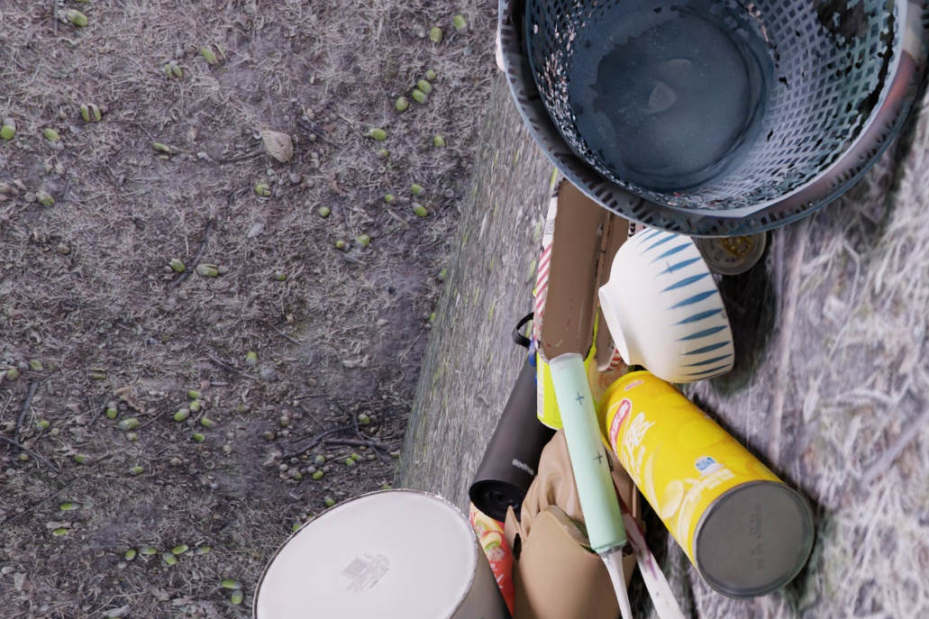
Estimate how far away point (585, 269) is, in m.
0.626
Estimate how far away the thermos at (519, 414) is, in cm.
85.0
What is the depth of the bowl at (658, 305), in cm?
58.1
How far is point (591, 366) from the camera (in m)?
0.714
